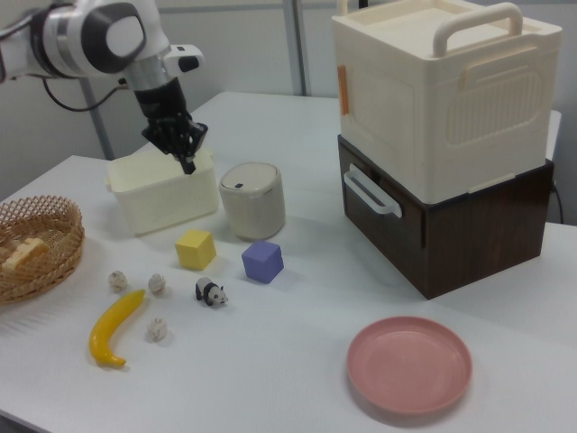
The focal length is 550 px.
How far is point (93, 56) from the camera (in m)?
0.742
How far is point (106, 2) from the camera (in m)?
0.759
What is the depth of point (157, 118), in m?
0.903
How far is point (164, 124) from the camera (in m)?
0.941
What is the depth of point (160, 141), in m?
0.977
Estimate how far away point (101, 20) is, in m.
0.738
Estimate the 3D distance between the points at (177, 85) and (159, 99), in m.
0.040
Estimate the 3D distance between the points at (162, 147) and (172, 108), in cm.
10.2
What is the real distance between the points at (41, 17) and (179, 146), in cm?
28.8
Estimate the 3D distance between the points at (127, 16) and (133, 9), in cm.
3.3
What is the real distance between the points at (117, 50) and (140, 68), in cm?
8.6
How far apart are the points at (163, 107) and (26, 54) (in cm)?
21.1
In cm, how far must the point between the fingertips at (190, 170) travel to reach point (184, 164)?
2.4
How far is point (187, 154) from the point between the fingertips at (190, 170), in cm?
4.3
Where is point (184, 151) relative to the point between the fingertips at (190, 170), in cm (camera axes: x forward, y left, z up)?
-4.4, 0.3, 3.1
